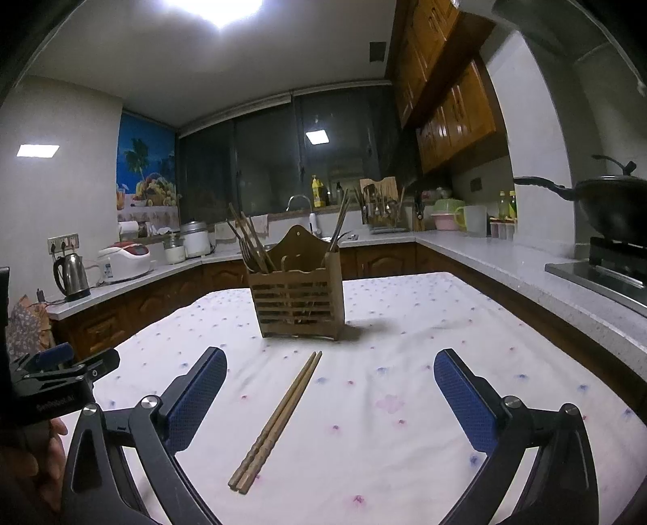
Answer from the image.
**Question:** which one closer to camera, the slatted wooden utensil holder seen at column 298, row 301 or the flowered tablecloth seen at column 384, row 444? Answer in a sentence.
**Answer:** The flowered tablecloth is closer.

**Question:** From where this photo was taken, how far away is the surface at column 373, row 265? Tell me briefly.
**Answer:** Close to 1.46 m.

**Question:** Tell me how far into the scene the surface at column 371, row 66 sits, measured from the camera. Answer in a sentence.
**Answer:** I'd estimate 1.55 m.

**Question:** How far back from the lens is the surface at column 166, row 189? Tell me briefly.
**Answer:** 1.99 m.

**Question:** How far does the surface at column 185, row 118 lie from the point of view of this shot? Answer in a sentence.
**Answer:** It's 1.87 m away.

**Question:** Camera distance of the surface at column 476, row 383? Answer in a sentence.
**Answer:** I'd say 0.07 m.

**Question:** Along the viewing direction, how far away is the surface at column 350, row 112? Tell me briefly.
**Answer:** Looks like 1.92 m.

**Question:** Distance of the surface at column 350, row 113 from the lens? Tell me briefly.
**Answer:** Roughly 1.92 m from the viewpoint.

